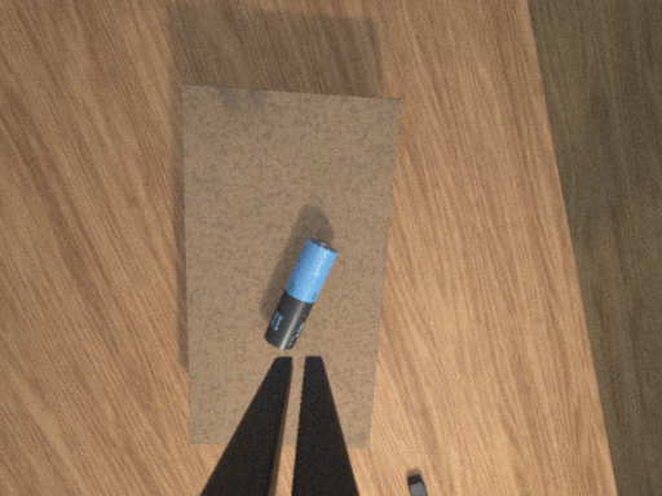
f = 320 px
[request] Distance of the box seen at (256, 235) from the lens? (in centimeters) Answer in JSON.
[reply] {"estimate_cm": 20.9}
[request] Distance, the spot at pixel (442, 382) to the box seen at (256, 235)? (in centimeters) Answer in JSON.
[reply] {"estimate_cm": 21.2}
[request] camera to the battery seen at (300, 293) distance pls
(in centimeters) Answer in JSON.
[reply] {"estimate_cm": 19.6}
